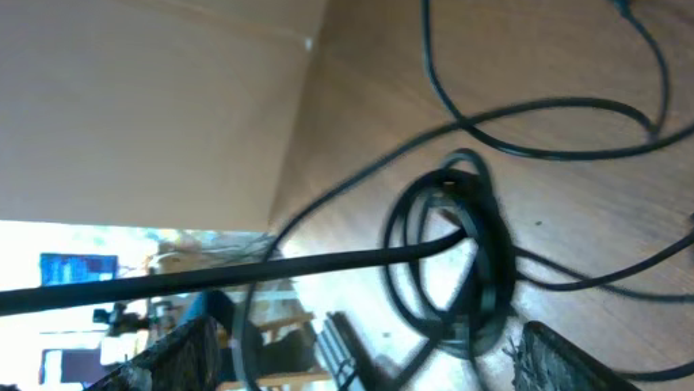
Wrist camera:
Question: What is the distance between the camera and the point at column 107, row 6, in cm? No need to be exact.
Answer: That's 66 centimeters.

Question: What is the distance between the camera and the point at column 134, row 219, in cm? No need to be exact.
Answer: That's 83 centimeters.

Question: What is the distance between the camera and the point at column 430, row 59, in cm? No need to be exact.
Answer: That's 50 centimeters.

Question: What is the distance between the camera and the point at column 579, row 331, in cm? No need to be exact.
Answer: That's 32 centimeters.

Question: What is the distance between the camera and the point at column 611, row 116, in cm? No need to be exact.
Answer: That's 31 centimeters.

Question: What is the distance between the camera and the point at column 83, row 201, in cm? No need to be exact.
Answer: That's 78 centimeters.

